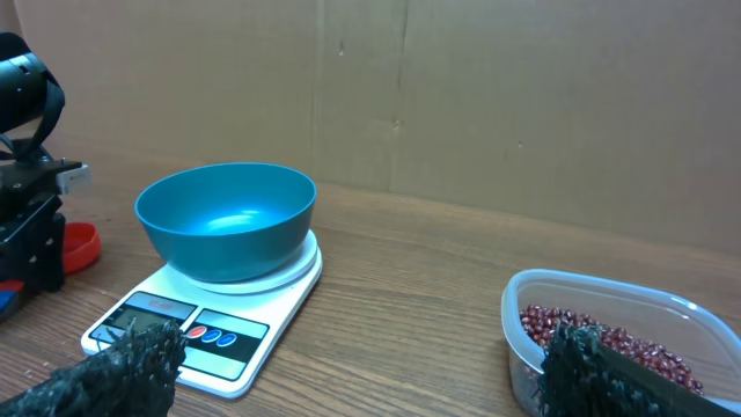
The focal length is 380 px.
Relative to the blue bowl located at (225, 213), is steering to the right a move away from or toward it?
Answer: away from
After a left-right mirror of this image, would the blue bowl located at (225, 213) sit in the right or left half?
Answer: right
